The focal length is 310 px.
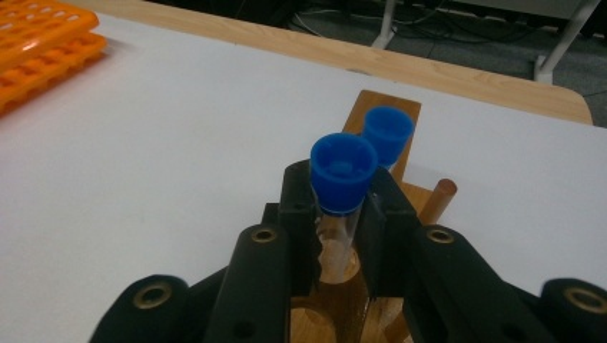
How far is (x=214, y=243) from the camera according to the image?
21.2 centimetres

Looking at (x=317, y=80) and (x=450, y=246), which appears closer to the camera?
(x=450, y=246)

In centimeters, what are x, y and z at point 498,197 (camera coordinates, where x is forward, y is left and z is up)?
(23.4, -14.8, -2.0)

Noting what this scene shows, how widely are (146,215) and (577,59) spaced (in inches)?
79.94

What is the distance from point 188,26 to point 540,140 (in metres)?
0.463

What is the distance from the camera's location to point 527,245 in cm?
20.9

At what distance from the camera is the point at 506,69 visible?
1459 millimetres

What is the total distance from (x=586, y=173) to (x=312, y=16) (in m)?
1.835

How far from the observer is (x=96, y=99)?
316mm

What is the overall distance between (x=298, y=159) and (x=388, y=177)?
0.564 ft

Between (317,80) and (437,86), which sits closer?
(317,80)

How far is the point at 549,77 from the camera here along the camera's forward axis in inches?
53.72

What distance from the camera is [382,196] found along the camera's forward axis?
0.267 ft

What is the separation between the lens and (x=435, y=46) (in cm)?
159.3

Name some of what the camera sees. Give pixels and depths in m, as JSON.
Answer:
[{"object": "blue-capped test tube", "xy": [341, 175], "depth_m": 0.084}]

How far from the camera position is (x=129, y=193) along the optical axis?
0.239 m

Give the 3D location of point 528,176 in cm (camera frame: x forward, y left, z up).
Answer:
(24.7, -18.0, -0.4)

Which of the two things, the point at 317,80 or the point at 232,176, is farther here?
the point at 317,80
